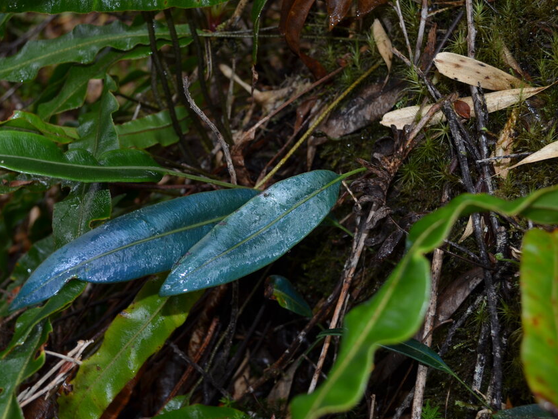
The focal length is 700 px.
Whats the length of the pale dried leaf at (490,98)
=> Maybe 3.4 in.
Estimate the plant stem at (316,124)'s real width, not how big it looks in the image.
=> Something like 0.1 in.
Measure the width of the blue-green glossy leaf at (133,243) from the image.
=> Somewhere near 1.2 in.
